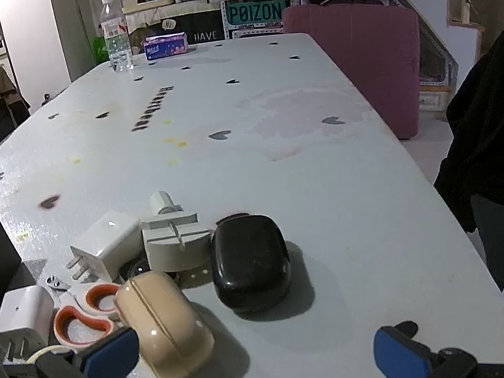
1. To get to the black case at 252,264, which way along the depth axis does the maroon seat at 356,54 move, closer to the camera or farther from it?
closer
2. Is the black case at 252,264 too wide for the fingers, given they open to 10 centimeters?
no
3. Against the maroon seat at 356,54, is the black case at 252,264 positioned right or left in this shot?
left
